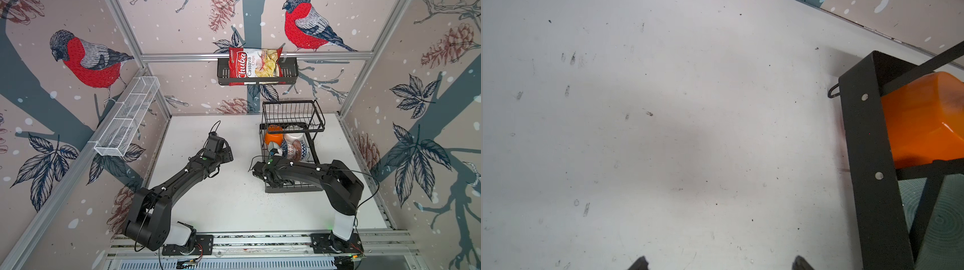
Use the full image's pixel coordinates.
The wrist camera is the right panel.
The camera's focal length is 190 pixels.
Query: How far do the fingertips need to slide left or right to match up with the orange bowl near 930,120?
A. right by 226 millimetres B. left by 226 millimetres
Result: A. right by 226 millimetres
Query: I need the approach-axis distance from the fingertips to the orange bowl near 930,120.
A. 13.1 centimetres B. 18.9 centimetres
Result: A. 13.1 centimetres
